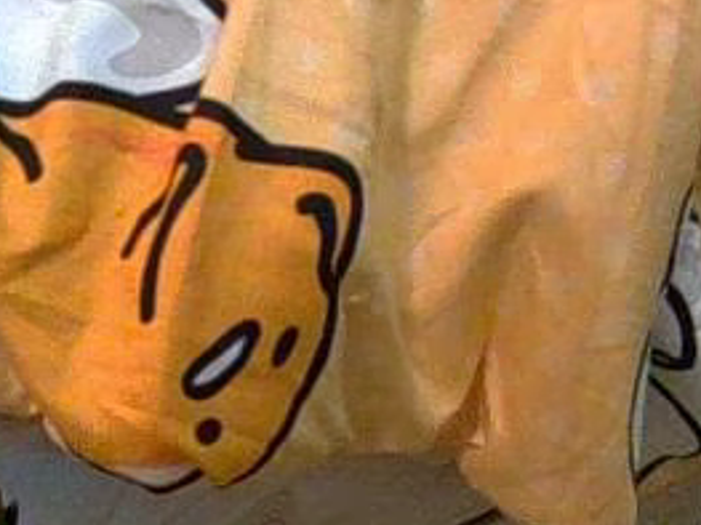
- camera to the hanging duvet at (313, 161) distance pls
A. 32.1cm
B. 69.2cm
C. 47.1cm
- A
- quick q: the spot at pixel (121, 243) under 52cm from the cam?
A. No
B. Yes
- B
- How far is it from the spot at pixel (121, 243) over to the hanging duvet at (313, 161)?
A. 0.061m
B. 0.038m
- A
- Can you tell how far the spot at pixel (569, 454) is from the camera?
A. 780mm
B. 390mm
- B
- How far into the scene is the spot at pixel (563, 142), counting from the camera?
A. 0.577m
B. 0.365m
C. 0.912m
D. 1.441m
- B
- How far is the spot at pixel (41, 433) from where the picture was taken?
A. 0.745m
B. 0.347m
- B
